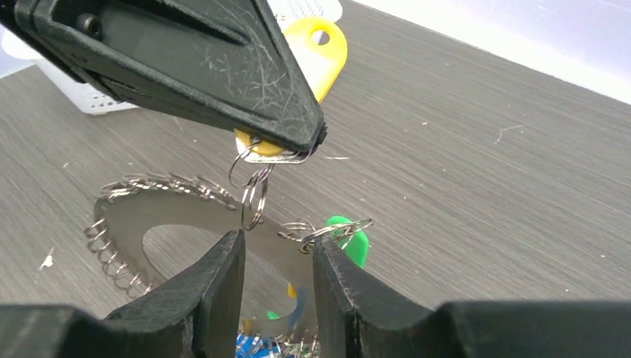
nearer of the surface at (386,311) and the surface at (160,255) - the surface at (386,311)
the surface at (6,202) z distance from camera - 35.4 centimeters
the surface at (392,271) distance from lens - 33.4 centimeters
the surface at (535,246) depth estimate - 36.2 centimeters
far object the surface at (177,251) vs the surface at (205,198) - the surface at (177,251)
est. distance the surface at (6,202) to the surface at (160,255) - 17.5 centimeters
